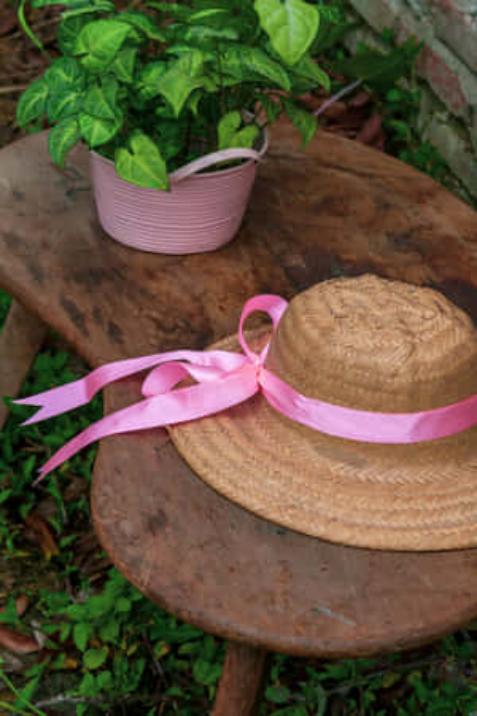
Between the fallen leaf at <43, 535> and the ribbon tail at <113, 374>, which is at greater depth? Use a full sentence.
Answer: Between the fallen leaf at <43, 535> and the ribbon tail at <113, 374>, the greater distance from the camera belongs to the fallen leaf.
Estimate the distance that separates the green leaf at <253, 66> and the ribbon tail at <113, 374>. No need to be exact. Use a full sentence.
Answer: The green leaf at <253, 66> and the ribbon tail at <113, 374> are 0.29 m apart.
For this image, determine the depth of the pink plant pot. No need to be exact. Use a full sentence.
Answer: From where the picture was taken, the pink plant pot is about 1.17 m away.
